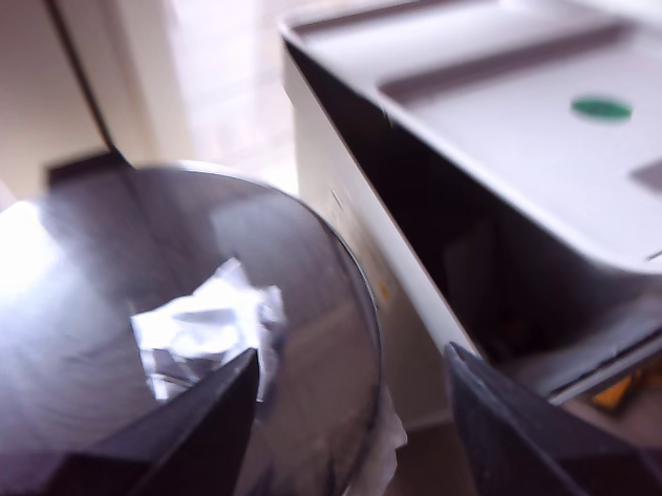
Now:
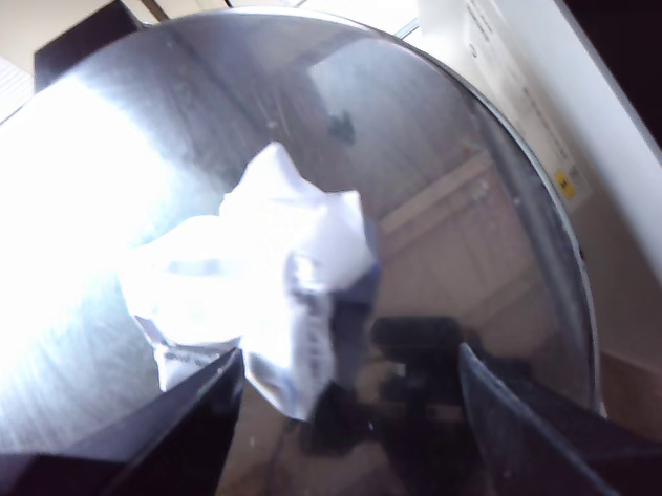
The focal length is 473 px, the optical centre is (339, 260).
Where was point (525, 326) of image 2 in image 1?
[346, 329]
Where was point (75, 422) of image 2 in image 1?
[23, 394]
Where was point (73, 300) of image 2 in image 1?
[35, 307]
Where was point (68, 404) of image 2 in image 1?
[19, 381]
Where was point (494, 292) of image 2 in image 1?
[330, 310]
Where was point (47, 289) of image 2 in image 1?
[12, 299]
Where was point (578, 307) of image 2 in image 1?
[374, 320]
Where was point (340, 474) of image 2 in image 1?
hidden
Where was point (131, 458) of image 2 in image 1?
on the gripper
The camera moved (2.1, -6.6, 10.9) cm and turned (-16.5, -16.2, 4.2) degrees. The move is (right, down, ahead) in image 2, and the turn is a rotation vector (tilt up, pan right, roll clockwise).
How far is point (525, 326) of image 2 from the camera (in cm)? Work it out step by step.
Same point in image 1: (346, 329)
Lens distortion: small
With the camera's turn undone = (346, 329) rotated by (16.5, 16.2, -4.2) degrees = (485, 185)
Disparity in y = 185 - 326 = -141 px
Pixels from centre = 185 - 260 = -75 px
Depth = (focal length * move down - pixels from centre * move ahead) / disparity = (473 * (-6.6) - (-75) * 10.9) / (-141) = (-3121.8 - (-817.5)) / (-141) = -2304.3 / (-141) = 16.3 cm
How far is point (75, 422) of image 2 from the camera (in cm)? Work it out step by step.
Same point in image 1: (23, 394)
Lens distortion: small
With the camera's turn undone = (23, 394) rotated by (16.5, 16.2, -4.2) degrees = (202, 261)
Disparity in y = 261 - 422 = -161 px
Pixels from centre = 261 - 260 = 1 px
Depth = (focal length * move down - pixels from centre * move ahead) / disparity = (473 * (-6.6) - 1 * 10.9) / (-161) = (-3121.8 - 10.9) / (-161) = -3132.7 / (-161) = 19.5 cm
